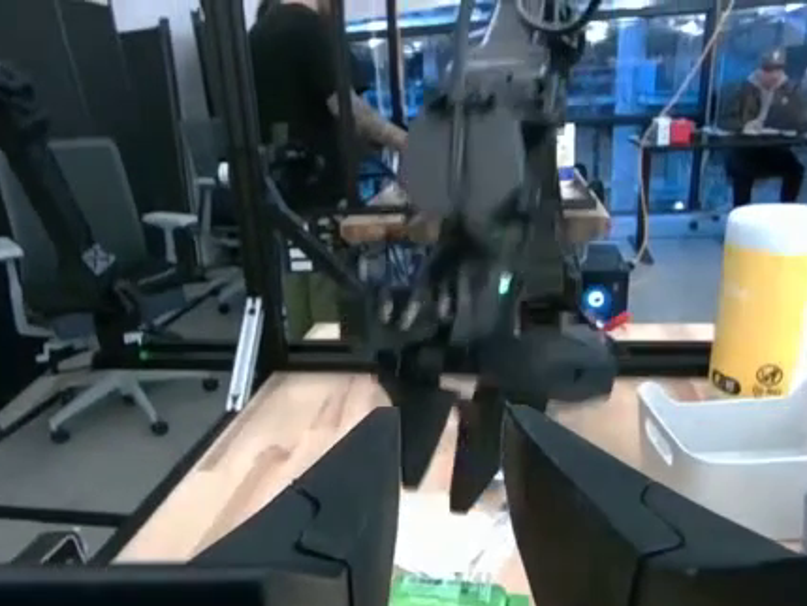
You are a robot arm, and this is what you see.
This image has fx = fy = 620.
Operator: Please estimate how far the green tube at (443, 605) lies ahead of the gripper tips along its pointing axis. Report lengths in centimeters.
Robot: 22.5 centimeters
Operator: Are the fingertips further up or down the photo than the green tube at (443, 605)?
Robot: up
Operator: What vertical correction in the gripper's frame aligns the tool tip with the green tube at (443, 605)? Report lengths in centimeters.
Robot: down by 25.7 centimeters
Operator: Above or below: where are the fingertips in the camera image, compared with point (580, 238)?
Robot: below
